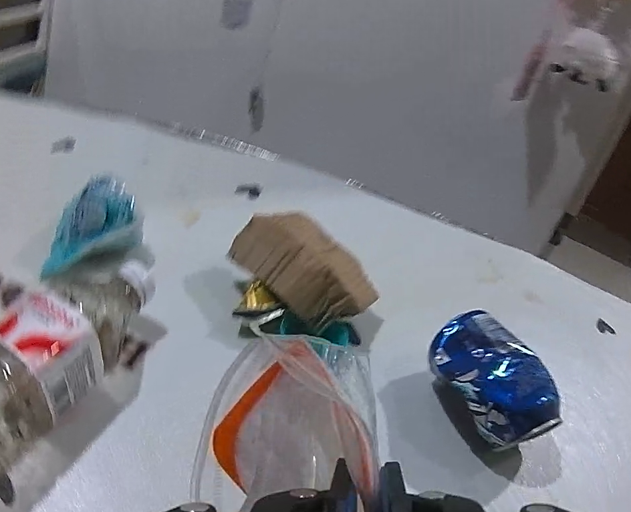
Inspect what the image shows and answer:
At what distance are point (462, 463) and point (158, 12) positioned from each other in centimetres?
94.3

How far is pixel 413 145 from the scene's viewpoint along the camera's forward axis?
2.803 feet

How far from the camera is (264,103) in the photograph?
0.905 meters

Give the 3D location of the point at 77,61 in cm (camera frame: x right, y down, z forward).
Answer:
(-53.2, -45.8, 97.0)

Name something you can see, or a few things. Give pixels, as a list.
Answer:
- clear plastic bag (297, 402)

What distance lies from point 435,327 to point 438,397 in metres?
0.081

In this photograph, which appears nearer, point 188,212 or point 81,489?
point 81,489

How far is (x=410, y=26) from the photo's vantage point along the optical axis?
75.3 cm

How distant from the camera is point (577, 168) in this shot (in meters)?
0.769

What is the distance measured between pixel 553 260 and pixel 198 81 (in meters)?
1.956

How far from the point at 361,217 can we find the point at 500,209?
1.364 feet

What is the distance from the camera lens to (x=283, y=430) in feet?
0.451

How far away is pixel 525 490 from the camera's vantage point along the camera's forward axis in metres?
0.297

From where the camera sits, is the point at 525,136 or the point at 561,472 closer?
the point at 561,472

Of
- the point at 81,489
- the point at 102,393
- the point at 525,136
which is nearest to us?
the point at 81,489

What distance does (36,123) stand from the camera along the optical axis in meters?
0.621

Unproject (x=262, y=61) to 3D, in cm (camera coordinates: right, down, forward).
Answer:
(-10.2, -36.1, 86.5)

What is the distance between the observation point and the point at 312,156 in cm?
92.8
